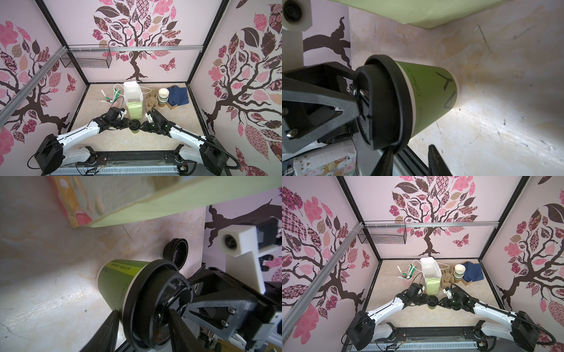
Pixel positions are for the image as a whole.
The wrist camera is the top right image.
Operator: the camera and the surface at x=517, y=143 less than 260 mm apart?
Robot: yes
Operator: need distance the surface at x=457, y=156 to the cup wall seen at x=430, y=93
I need it in mm.
Robot: 127 mm
Operator: Distance of the surface at x=289, y=125 from the lens in mm?
Robot: 92 mm
Operator: How far is the surface at x=483, y=80 from where the picture was taken in mm?
Robot: 145 mm
Operator: What distance is there between the surface at x=495, y=170 and the surface at x=418, y=101 in mm?
Robot: 134 mm
Operator: I need the actual distance from the surface at x=289, y=125 to the surface at x=483, y=80, not the on-screen one. I need it in mm.
Robot: 204 mm
Operator: Tell me how far into the scene the surface at x=418, y=101 sits, measured from the camera. I need it in mm.
Robot: 92 mm
Operator: Estimate the camera's range to the cup wall seen at x=430, y=93. I need it in mm.
Robot: 108 mm
